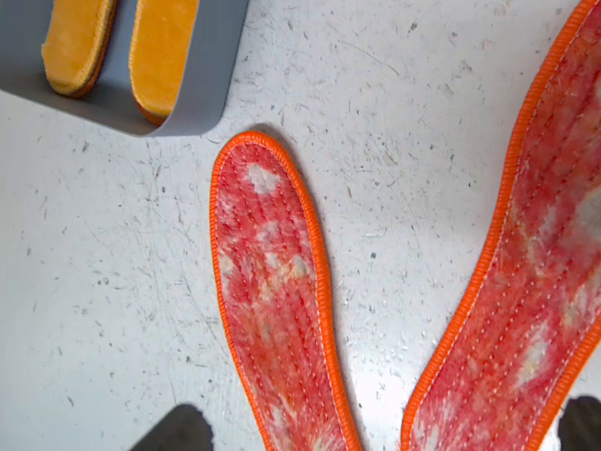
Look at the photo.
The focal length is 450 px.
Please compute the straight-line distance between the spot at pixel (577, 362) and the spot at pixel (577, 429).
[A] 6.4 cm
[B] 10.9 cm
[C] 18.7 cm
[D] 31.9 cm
B
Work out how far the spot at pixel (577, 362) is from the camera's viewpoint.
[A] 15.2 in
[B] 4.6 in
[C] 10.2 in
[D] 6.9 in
D
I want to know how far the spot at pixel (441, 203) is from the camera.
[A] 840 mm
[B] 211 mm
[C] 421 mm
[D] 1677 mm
B
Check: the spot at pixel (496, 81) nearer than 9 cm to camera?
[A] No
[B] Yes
A
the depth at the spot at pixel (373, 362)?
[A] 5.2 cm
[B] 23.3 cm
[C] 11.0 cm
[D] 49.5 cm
B
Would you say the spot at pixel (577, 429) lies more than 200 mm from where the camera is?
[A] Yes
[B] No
B
